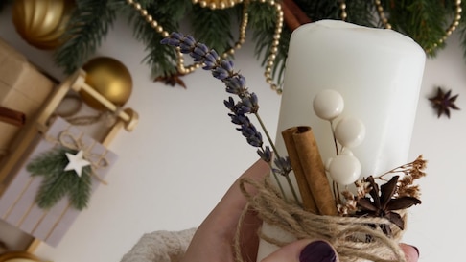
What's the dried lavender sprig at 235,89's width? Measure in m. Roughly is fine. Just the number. 0.01
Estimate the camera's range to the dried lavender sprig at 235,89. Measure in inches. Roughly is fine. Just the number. 13
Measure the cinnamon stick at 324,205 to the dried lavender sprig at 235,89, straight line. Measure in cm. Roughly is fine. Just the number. 6
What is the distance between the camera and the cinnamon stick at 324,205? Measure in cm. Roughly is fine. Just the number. 35
